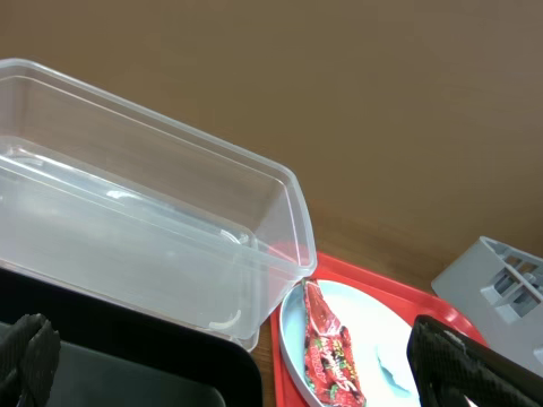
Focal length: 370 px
Do we move right or left to line up with the red snack wrapper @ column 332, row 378?
right
In image terms, is the black tray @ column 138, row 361 left of the end effector? Answer yes or no.
Yes.
Would moving the gripper 6 cm in its pointing direction leave it still before the red snack wrapper? Answer yes or no.
Yes.
Vertically, in the gripper's view, how far is the red snack wrapper from the jaws' center line, in centimetres? Leave out the unit. Use signs: + is down.
19.2
What forward distance along the gripper's pointing direction separates the fingertips from the black tray, in centimetres? Leave out the unit.
11.5
